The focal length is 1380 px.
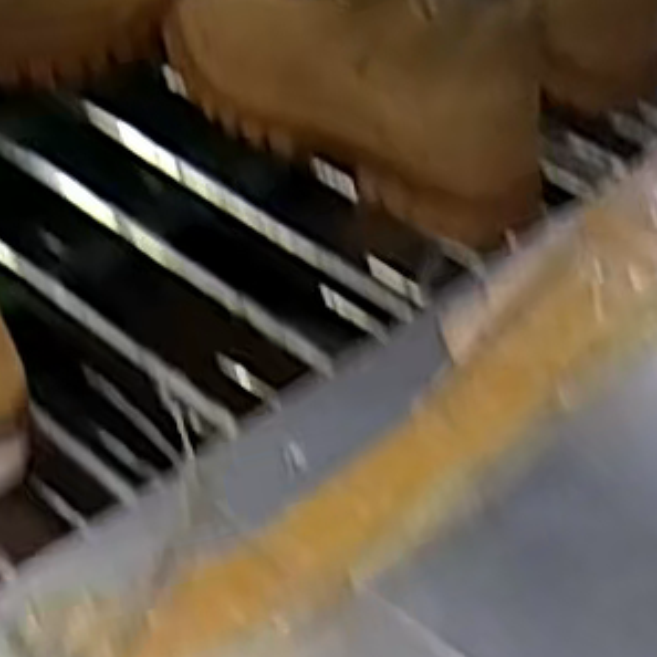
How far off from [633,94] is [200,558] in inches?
20.44

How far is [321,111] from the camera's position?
2.783 ft

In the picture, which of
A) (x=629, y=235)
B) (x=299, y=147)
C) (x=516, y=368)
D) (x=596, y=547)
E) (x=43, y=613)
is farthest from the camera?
(x=299, y=147)

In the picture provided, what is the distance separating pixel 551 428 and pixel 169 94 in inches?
16.32

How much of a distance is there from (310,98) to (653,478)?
336 mm

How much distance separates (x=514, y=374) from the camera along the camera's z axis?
685 mm

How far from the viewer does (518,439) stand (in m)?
0.65

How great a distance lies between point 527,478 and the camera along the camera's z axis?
25.05 inches

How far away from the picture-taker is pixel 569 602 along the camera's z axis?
22.78 inches

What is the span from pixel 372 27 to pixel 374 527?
1.112ft

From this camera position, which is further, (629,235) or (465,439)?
(629,235)

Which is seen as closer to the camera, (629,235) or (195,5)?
(629,235)

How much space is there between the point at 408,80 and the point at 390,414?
242 millimetres

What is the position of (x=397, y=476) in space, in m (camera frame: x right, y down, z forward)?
(0.031, 0.067, 0.625)

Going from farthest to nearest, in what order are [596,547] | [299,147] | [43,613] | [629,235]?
[299,147] > [629,235] > [596,547] > [43,613]

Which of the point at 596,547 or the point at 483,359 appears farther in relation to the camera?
the point at 483,359

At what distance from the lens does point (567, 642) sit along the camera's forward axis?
561 millimetres

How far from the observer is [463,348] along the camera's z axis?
2.286ft

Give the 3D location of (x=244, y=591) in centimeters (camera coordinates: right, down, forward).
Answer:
(-3.4, 10.7, 56.0)

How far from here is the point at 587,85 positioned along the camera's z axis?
0.94 m

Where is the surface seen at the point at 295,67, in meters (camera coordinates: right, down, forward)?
(-0.020, -0.160, 0.851)

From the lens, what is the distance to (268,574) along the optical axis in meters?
0.57

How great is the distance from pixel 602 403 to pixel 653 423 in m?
0.03
